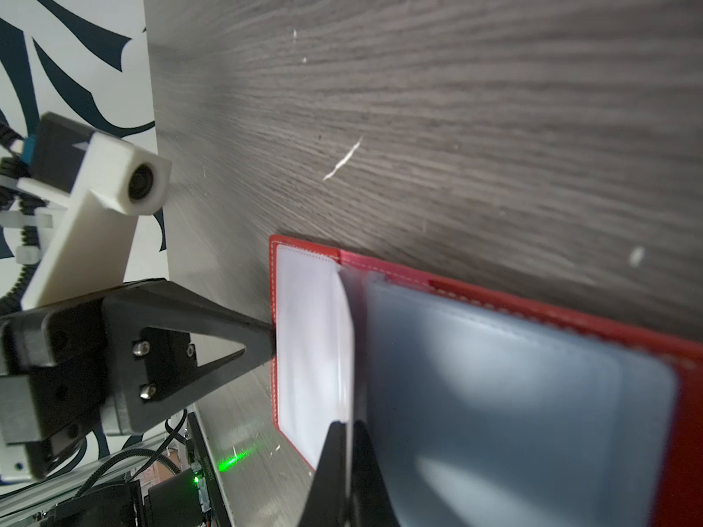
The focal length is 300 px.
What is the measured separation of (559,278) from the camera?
5.6 cm

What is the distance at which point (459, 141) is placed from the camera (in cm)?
6.7

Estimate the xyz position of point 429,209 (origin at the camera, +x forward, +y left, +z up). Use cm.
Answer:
(7.6, -2.0, 1.3)

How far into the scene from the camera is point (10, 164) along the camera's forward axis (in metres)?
0.140

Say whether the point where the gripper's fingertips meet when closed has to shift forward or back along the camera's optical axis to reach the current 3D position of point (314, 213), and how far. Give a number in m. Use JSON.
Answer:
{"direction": "forward", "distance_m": 0.025}

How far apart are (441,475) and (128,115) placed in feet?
1.932

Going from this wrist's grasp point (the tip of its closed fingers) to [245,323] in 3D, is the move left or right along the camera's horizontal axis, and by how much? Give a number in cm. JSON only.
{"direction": "left", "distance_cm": 5.6}

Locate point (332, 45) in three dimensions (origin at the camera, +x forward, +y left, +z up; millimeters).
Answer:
(97, 6, 66)

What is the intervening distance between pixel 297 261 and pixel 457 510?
0.097 m

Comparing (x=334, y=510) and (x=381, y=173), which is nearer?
(x=334, y=510)

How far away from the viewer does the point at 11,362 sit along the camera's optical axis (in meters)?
0.114

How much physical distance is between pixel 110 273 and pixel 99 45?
44.9 centimetres

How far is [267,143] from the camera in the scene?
14.5 cm

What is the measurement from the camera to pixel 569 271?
5.4 cm

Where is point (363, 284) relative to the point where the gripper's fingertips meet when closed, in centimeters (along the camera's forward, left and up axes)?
(0.5, 0.0, 4.4)

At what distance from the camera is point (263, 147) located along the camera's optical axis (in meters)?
0.149

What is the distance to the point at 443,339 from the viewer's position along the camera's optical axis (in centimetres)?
7.6

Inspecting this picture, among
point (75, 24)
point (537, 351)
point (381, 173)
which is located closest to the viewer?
point (537, 351)

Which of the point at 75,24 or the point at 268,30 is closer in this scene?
the point at 268,30

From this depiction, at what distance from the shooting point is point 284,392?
156 mm

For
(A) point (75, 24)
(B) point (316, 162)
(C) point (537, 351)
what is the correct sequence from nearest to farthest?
1. (C) point (537, 351)
2. (B) point (316, 162)
3. (A) point (75, 24)

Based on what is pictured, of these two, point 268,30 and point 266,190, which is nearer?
point 268,30

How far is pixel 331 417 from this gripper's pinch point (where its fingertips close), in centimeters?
3.0

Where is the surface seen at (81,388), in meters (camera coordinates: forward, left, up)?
(0.130, 0.116, -0.050)

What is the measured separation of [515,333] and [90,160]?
17.4 cm

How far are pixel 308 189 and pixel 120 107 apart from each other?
506 millimetres

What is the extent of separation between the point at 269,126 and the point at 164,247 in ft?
1.700
